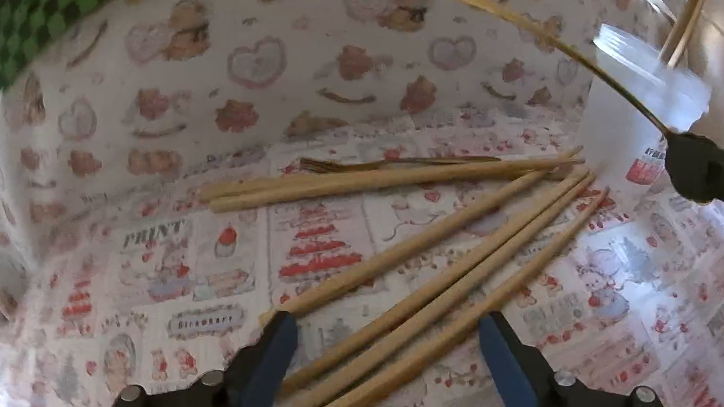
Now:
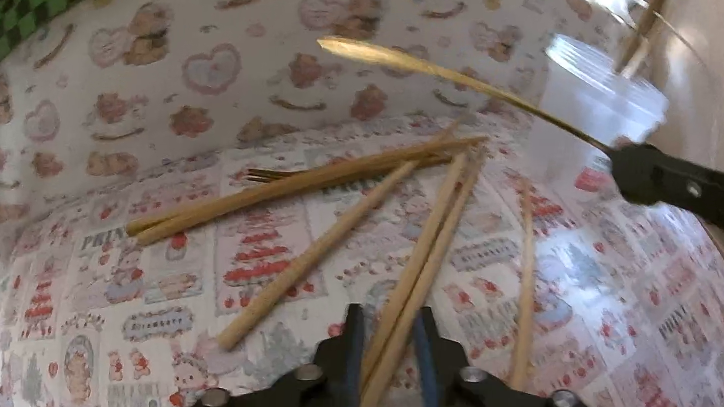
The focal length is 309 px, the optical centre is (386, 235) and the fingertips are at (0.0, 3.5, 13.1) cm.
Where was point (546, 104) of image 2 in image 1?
[594, 95]
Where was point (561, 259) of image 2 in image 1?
[616, 253]
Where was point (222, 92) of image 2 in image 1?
[268, 85]
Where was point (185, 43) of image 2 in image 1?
[228, 37]
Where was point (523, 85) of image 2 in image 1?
[569, 77]
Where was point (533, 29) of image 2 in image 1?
[575, 19]
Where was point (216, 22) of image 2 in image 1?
[259, 15]
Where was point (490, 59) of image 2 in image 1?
[536, 50]
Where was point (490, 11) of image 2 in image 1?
[533, 2]
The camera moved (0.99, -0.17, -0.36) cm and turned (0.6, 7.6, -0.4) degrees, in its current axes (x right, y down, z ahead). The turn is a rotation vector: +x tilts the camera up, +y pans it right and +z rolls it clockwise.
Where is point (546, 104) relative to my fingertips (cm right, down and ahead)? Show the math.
In image 1: (594, 95)
Lens distortion: too large to triangulate
Depth ~ 19.0 cm
Right of the camera ~ 11.8 cm
Down from the camera ~ -9.7 cm
From the fingertips = (right, down, depth) - fingertips = (11.8, -9.7, 19.0) - (0.0, 3.5, 13.1) = (11.8, -13.2, 5.9) cm
Between the fingers? no
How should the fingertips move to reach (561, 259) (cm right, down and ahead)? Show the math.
In image 1: (616, 253)
Lens distortion: too large to triangulate
Depth ~ 16.5 cm
Right of the camera ~ 10.6 cm
Down from the camera ~ 1.4 cm
From the fingertips = (right, down, depth) - fingertips = (10.6, 1.4, 16.5) - (0.0, 3.5, 13.1) = (10.6, -2.1, 3.4) cm
Between the fingers? no
